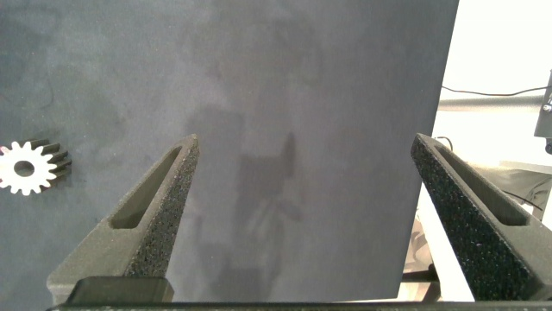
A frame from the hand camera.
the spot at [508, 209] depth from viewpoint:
82 mm.
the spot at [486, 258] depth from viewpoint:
78 mm.
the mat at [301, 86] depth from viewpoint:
336 mm.
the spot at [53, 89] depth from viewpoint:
275 mm.
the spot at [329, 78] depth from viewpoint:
343 mm.
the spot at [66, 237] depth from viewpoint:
301 mm.
